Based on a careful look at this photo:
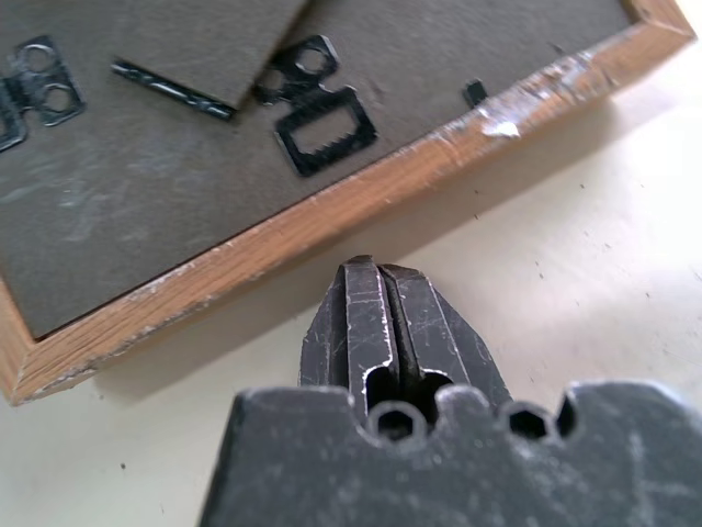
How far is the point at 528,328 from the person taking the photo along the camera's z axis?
0.109 meters

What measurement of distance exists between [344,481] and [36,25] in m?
0.129

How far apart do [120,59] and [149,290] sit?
0.056m

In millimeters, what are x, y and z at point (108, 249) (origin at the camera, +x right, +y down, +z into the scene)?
(-55, -3, 99)

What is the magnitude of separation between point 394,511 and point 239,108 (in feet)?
0.293

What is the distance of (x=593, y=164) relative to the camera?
11.4cm

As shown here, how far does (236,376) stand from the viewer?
4.56 inches

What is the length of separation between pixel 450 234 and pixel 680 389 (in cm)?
6.7

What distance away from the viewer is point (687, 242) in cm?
10.9

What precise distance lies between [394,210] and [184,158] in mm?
50

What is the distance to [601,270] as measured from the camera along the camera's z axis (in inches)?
4.32

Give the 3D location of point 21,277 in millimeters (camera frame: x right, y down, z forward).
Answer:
(-76, 3, 100)

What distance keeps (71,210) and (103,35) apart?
43 mm

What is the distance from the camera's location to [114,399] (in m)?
0.119

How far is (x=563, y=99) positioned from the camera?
0.309ft

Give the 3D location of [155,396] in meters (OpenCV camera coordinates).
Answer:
(-0.052, 0.037, 0.119)

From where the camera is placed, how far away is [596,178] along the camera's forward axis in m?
0.113

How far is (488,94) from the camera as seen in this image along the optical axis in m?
0.097
